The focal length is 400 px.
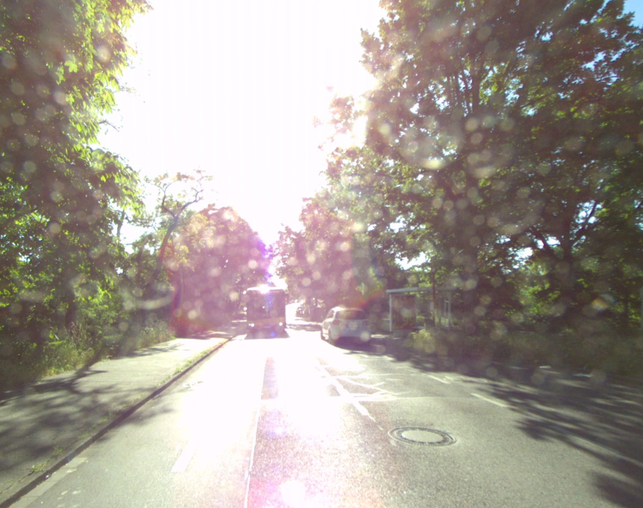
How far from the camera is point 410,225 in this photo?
27734mm

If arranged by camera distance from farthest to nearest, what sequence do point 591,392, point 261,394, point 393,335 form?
point 393,335 → point 591,392 → point 261,394

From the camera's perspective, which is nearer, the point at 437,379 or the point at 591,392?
the point at 591,392

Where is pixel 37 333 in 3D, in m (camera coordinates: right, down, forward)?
(-7.29, 1.98, 9.12)

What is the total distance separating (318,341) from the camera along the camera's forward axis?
743 inches

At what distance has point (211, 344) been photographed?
16932mm

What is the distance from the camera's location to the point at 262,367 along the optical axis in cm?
1081

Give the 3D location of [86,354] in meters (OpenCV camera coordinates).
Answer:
(-6.74, 2.82, 10.27)

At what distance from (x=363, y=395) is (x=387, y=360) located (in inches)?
216

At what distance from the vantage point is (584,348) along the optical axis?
11.2 m

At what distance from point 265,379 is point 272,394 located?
1730 mm

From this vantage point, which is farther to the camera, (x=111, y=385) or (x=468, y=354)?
(x=468, y=354)

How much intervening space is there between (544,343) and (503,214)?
1224 cm

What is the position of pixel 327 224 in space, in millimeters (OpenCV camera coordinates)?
(145, -1884, 27982)

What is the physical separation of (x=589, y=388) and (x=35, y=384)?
1139 centimetres

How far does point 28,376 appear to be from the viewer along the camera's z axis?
728cm

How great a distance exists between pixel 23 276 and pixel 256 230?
40.7 meters

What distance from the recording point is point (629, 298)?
80.1ft

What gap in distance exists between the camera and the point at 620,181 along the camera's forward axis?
1046 cm

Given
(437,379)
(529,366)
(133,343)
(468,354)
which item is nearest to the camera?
(437,379)

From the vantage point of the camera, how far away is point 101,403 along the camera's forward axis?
6.25m

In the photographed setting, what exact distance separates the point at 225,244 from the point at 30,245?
106 feet

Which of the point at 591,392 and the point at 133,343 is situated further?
the point at 133,343
